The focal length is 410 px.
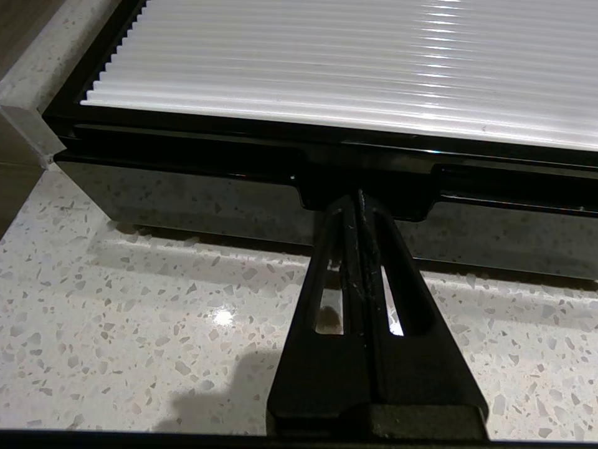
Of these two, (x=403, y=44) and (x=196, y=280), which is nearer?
(x=403, y=44)

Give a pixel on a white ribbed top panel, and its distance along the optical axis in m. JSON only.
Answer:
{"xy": [384, 63], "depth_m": 0.140}

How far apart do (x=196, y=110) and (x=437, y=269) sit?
113mm

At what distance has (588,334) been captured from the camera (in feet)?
0.498

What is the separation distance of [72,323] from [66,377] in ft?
0.071

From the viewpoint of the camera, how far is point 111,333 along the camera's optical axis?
16.7 centimetres

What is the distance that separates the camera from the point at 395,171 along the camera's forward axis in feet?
0.416

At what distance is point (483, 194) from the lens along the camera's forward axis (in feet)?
0.406

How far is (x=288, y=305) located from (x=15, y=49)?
167 mm

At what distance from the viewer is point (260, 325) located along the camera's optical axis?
0.163 m

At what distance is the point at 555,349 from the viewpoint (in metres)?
0.150

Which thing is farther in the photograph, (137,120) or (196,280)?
(196,280)

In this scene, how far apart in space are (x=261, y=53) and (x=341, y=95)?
0.117ft

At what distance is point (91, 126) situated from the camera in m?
0.136

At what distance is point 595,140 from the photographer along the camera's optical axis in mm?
117

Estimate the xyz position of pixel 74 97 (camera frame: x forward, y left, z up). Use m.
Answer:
(0.140, 0.075, 0.042)

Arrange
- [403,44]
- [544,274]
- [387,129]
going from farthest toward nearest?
[544,274] > [403,44] > [387,129]

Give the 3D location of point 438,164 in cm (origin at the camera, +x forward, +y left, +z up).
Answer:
(12.0, -4.2, 1.8)
